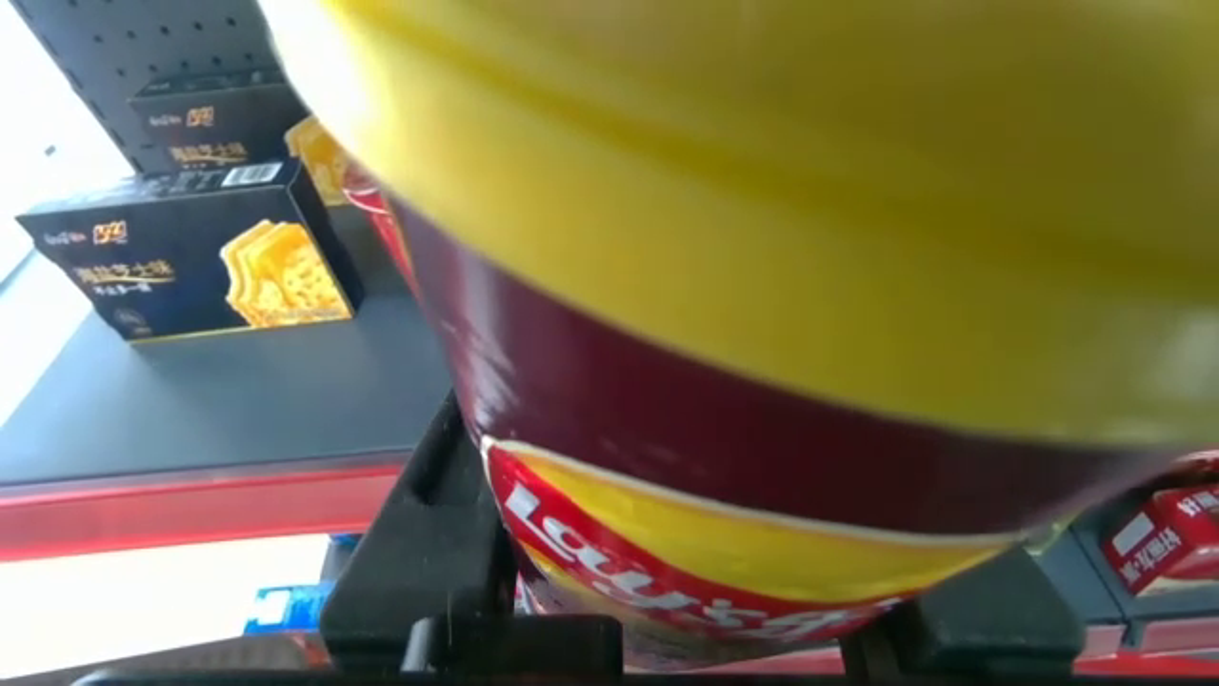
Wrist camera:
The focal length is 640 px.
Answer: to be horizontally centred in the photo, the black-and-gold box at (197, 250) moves right.
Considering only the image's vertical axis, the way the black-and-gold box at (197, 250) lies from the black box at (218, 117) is down.
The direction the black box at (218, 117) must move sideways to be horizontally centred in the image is right.
